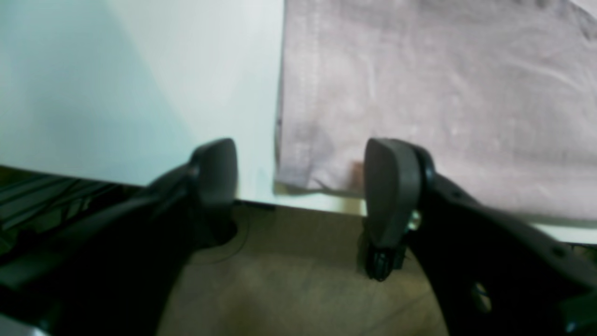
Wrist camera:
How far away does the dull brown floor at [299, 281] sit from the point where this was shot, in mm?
974 mm
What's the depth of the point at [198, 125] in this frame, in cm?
13.4 cm
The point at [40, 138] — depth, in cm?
13.5 cm
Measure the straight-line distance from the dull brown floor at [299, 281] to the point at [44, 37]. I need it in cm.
98.9 cm
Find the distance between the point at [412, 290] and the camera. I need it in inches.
38.8 in
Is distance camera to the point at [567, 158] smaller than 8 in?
Yep
